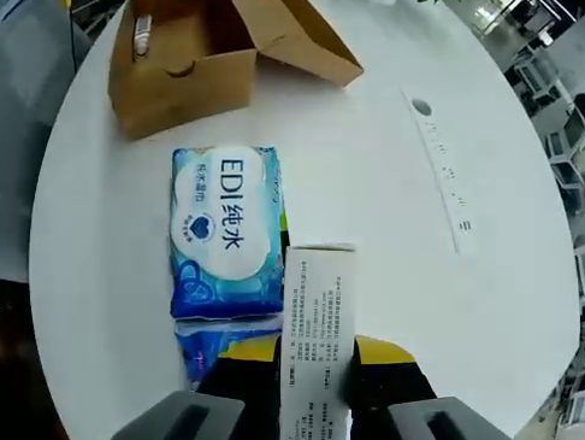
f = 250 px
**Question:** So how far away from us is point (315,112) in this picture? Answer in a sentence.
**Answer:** Along the camera's viewing axis, point (315,112) is 31.1cm out.

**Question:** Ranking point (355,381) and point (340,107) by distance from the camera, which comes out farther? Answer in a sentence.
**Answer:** Between point (340,107) and point (355,381), the one that lies farther from the camera is point (340,107).

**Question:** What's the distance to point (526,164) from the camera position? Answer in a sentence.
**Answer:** The z-distance from the camera to point (526,164) is 42.6cm.

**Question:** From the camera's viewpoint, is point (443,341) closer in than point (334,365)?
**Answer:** No.

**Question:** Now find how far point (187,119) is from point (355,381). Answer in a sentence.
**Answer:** distance from point (355,381) to point (187,119) is roughly 29.5cm

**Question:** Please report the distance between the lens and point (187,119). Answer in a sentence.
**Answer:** Point (187,119) sits 26.4cm from the camera.

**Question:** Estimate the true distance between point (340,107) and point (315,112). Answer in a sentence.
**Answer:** The 3D distance between point (340,107) and point (315,112) comes to 3.9cm.

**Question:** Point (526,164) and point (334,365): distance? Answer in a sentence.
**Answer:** As the crow flies, point (526,164) to point (334,365) is 69.2cm.

